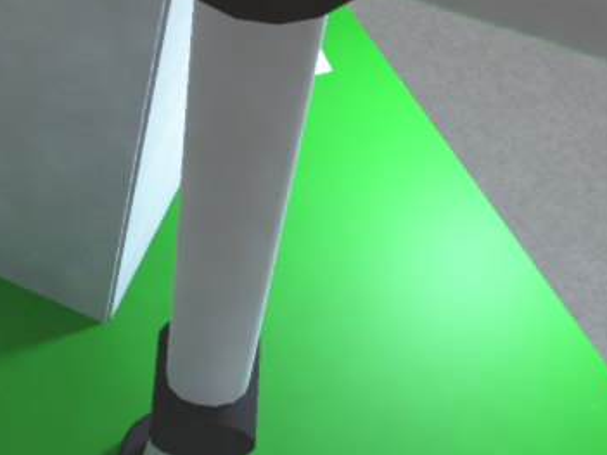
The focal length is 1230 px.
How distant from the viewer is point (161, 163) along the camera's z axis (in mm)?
1012

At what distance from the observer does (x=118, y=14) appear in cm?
76.8

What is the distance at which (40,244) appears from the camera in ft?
3.390

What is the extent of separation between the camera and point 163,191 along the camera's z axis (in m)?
1.100

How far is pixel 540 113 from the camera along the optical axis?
2362 mm

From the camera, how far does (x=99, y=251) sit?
1.008 metres

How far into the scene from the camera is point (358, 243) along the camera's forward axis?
1214 mm

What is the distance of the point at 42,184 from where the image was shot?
956 millimetres

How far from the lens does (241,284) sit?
70.3 centimetres
